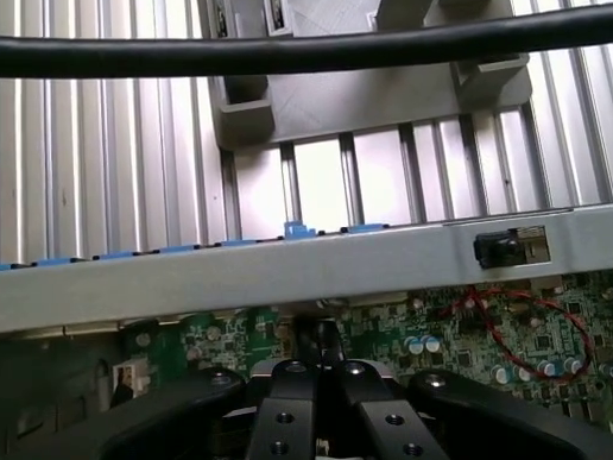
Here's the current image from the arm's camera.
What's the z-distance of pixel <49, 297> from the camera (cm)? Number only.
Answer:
12.3
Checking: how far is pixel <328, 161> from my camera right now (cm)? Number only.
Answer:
30.7
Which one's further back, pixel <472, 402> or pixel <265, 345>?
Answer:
pixel <265, 345>
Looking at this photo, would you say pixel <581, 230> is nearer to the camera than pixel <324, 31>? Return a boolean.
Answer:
True
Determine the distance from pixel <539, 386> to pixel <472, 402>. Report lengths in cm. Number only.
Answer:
20.5
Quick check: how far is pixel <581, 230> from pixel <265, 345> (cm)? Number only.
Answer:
18.7
